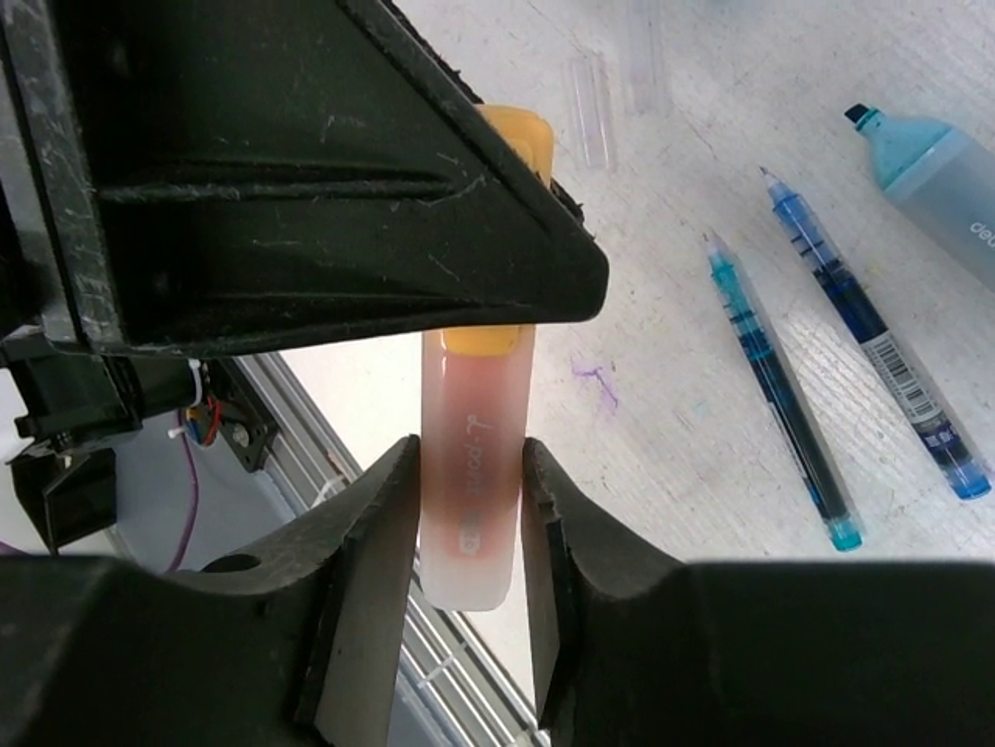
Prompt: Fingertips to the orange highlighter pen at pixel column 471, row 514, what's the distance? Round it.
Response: Approximately 2 centimetres.

